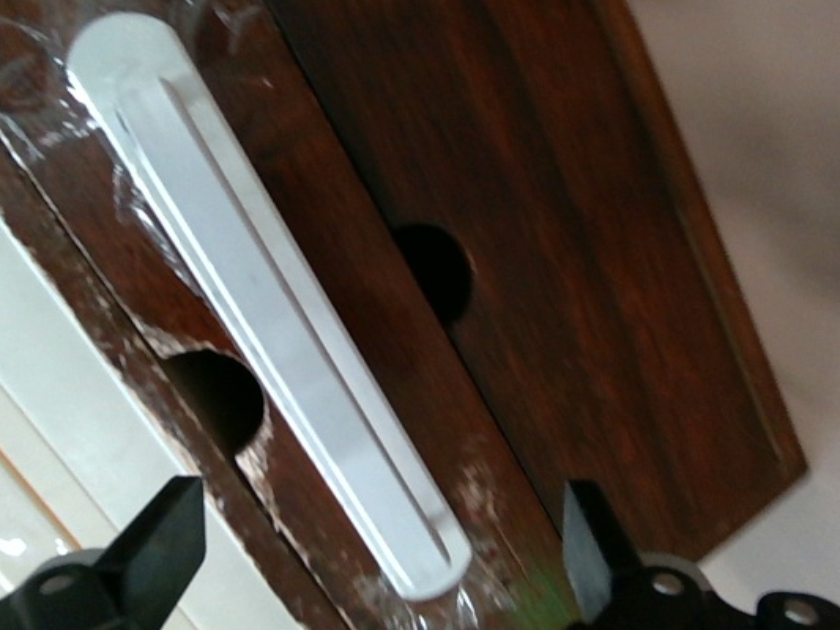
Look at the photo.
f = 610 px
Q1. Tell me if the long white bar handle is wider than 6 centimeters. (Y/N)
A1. N

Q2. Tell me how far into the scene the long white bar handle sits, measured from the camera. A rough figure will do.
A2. 16 centimeters

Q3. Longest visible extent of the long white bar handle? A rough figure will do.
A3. 21 centimeters

